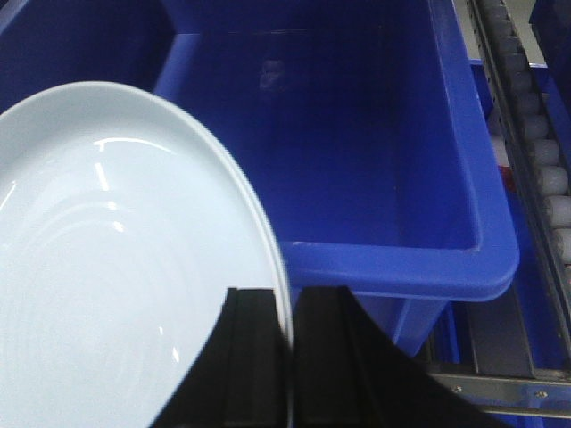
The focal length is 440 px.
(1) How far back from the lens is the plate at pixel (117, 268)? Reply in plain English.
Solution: I'd estimate 6.3 in.
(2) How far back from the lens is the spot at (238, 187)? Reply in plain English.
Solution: Roughly 5.2 in.
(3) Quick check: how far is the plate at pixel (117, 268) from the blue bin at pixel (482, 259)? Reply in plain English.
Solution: The distance is about 5.8 in.
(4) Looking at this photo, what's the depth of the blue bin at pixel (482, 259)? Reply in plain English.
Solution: Maybe 7.4 in.
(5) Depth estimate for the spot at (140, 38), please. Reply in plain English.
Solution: Maybe 22.2 in.
